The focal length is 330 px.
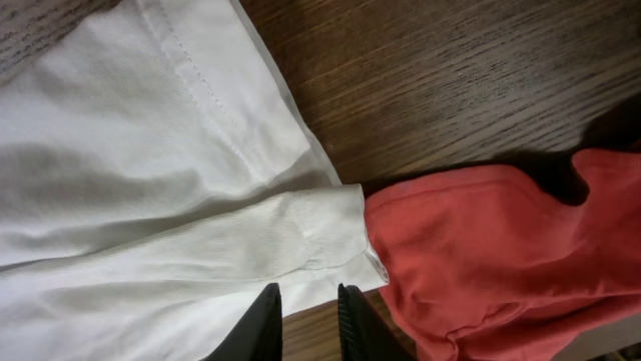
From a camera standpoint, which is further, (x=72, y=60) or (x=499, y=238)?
(x=499, y=238)

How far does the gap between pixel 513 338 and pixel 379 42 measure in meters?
0.21

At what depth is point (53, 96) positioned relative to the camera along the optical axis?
3.92 inches

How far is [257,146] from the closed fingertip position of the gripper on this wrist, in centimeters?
5.7

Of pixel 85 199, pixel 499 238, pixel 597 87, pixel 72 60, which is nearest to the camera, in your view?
pixel 72 60

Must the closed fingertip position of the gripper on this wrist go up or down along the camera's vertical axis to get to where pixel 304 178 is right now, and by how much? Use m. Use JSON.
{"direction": "up", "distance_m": 0.035}

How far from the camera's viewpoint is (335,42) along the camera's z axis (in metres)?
0.12

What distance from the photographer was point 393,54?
0.12 m

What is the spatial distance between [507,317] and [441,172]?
0.12 metres

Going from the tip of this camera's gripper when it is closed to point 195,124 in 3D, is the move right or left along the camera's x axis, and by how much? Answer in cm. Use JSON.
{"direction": "left", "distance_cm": 4.1}

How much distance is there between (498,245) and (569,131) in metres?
0.07

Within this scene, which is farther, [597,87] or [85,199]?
[597,87]

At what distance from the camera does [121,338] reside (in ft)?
0.53

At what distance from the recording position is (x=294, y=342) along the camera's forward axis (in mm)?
212

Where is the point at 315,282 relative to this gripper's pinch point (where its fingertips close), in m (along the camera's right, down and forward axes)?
(-0.001, 0.016, 0.067)

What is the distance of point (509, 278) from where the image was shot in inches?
7.42

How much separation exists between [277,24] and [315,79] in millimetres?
23

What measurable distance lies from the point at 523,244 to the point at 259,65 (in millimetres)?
167

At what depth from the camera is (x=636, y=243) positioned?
171mm

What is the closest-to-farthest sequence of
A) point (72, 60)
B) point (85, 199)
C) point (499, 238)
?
point (72, 60) → point (85, 199) → point (499, 238)

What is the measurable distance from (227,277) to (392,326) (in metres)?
0.13

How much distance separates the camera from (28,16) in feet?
0.33

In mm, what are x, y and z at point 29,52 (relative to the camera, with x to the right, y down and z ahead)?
(-94, -42, 106)

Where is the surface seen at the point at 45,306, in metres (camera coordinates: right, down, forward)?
(-0.121, 0.056, 0.143)

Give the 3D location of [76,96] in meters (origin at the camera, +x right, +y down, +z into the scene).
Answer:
(-0.075, -0.026, 0.100)

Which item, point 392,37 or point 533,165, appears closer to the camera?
point 392,37

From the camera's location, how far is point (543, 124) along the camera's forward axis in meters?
0.15
